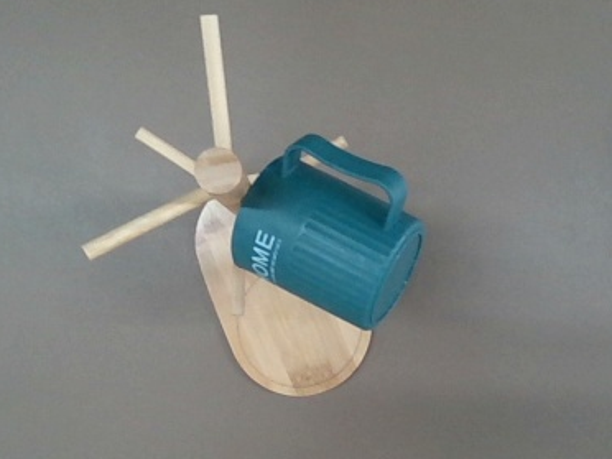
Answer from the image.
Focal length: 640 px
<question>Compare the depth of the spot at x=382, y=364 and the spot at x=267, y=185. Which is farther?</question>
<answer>the spot at x=382, y=364</answer>
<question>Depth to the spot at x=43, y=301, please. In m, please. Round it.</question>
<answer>0.61 m</answer>
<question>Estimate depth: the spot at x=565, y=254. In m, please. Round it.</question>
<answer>0.63 m</answer>
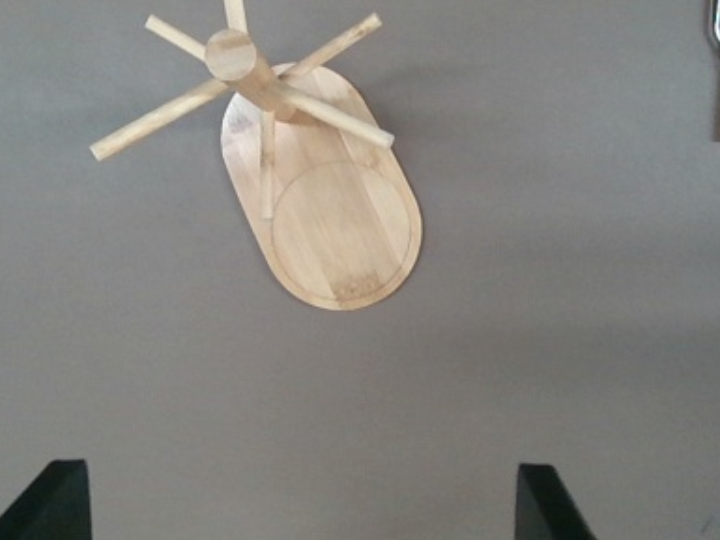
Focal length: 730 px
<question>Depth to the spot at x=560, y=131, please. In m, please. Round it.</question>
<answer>0.62 m</answer>
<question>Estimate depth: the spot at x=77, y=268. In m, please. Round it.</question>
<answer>0.63 m</answer>
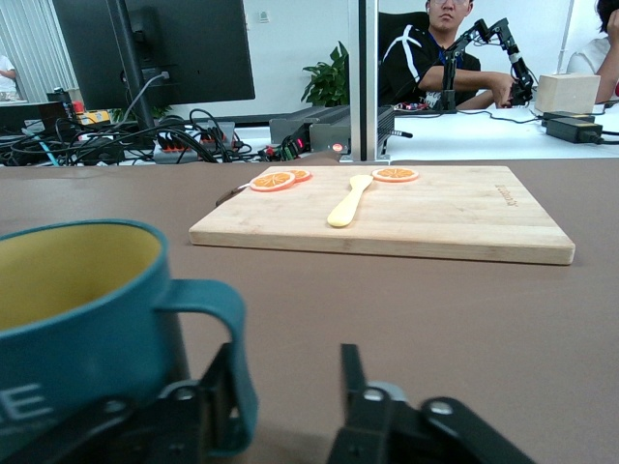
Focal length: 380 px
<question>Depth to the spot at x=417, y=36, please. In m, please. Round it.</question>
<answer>1.58 m</answer>
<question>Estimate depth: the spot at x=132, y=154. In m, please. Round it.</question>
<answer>0.84 m</answer>
